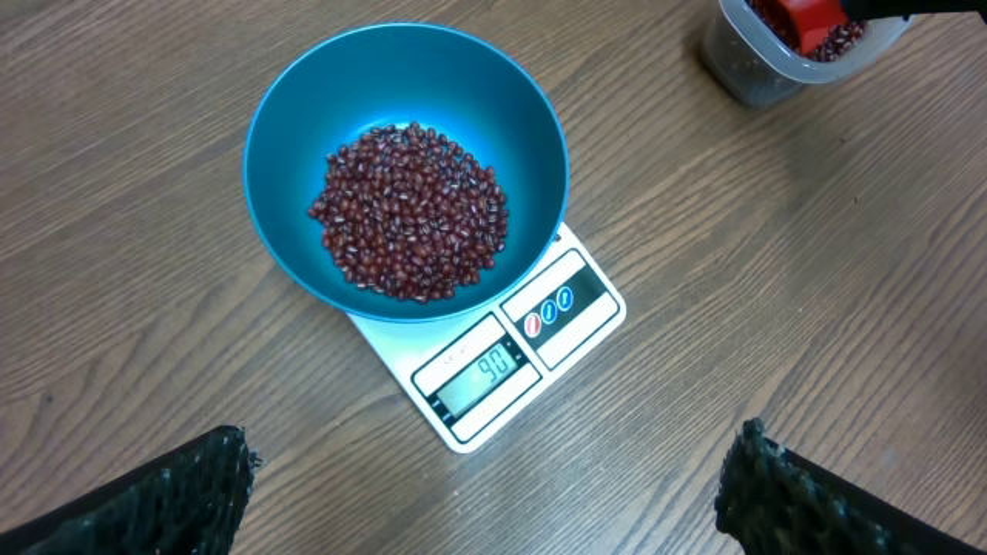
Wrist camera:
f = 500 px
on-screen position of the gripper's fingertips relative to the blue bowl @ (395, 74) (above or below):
below
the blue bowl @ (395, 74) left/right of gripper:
left
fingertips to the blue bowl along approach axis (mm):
256
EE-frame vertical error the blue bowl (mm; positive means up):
50
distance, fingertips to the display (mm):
231
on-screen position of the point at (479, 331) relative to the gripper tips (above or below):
above
